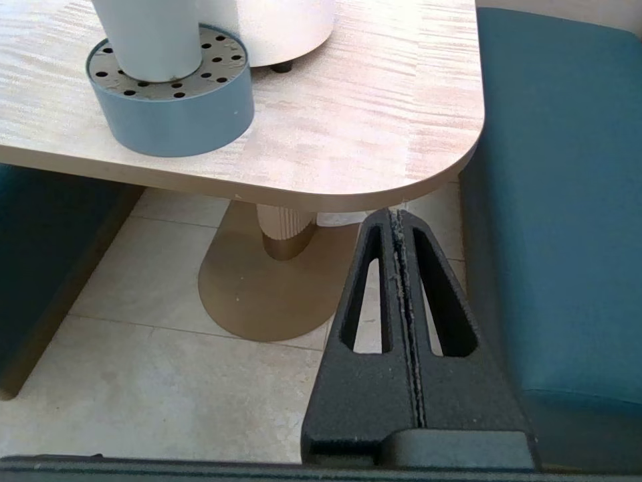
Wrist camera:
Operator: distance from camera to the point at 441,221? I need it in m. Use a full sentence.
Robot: From the viewpoint of this photo, the point at 441,221 is 1.274 metres away.
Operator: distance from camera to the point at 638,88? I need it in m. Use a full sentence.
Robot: From the viewpoint of this photo, the point at 638,88 is 1.009 metres away.
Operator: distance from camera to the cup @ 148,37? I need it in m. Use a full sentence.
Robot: From the viewpoint of this photo, the cup @ 148,37 is 0.301 metres away.
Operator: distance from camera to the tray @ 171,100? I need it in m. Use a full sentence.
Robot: From the viewpoint of this photo, the tray @ 171,100 is 0.311 metres away.
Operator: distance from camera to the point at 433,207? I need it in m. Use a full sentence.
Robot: From the viewpoint of this photo, the point at 433,207 is 1.309 metres away.
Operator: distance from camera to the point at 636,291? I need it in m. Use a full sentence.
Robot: From the viewpoint of this photo, the point at 636,291 is 0.641 metres away.
